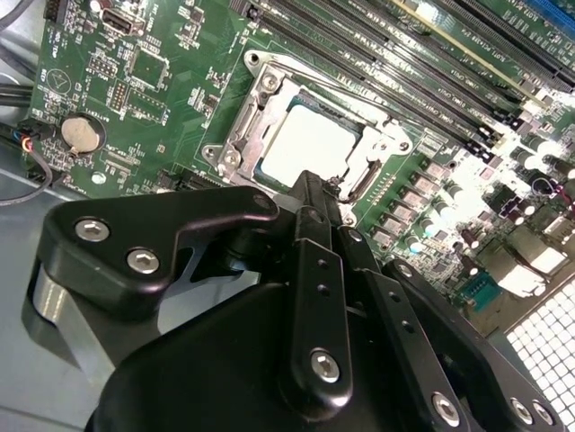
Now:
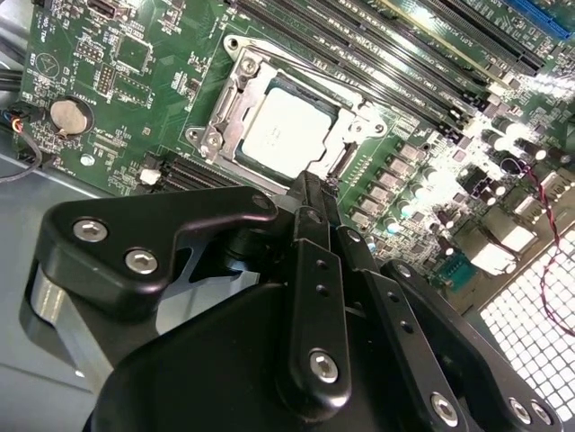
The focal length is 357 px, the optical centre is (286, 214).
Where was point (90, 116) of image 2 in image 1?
[102, 133]
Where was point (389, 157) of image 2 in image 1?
[413, 175]
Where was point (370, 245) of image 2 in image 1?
hidden
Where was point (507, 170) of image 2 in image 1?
[538, 190]
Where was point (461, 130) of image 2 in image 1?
[490, 149]
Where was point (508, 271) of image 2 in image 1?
[537, 293]
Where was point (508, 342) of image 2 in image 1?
[540, 369]
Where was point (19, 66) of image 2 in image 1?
[29, 81]
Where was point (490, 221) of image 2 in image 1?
[516, 240]
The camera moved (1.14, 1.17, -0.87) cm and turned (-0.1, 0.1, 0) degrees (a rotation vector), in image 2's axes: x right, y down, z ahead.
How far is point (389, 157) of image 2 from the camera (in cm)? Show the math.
In image 1: (413, 175)
Lens distortion: small
With the camera's turn undone = (413, 175) rotated by (0.1, -0.1, 0) degrees = (412, 174)
Parallax in x = 412 - 389 = 23 px
Pixels from centre = 412 - 286 = 126 px
Depth = (focal length * move right - pixels from centre * move ahead) / parallax = (357 * 1.14 - 126 * (-0.87)) / 23 = (406.98 - (-109.62)) / 23 = 516.6 / 23 = 22.5 cm
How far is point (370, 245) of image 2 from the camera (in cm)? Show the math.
In image 1: hidden, so can't triangulate
Depth ~ 24.5 cm
